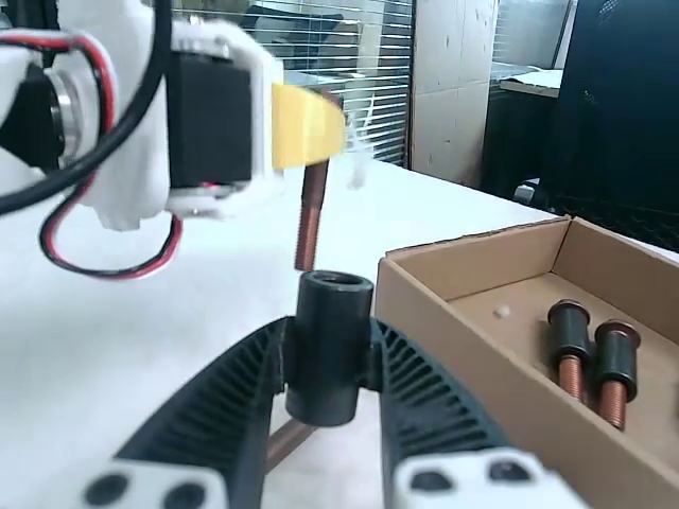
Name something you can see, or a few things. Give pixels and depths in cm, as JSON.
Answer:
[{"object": "held bolt", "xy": [310, 223], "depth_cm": 20.0}, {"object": "black sleeve", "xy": [324, 344], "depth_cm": 12.1}, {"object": "box wall", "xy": [467, 351], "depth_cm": 20.2}]

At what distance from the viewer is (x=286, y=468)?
192mm

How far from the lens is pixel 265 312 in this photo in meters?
0.283

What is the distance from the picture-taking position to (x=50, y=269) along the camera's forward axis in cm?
31.0

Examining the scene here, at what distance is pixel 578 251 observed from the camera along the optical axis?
296 millimetres

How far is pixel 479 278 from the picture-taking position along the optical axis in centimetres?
28.7

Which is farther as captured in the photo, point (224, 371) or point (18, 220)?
point (18, 220)

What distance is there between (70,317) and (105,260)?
6.6 cm

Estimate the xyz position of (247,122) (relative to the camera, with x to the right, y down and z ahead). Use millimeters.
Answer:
(-33, -42, 153)

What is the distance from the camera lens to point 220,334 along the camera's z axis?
0.262 meters

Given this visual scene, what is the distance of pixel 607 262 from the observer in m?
0.283

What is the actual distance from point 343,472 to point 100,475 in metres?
0.136

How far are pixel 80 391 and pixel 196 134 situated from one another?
0.147 meters

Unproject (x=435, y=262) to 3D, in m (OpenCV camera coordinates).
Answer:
(0.046, 0.004, 0.260)

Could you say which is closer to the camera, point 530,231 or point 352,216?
point 530,231

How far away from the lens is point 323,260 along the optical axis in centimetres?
34.4

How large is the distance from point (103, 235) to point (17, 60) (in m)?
0.255

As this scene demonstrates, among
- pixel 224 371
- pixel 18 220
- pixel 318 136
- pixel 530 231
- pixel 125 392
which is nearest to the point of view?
pixel 224 371
